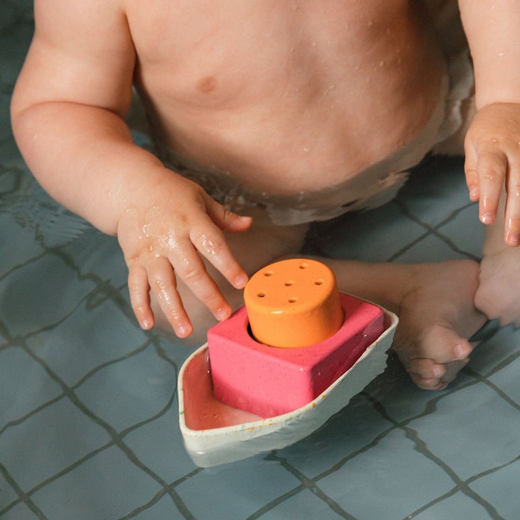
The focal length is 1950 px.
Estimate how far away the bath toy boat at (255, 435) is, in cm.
141.5
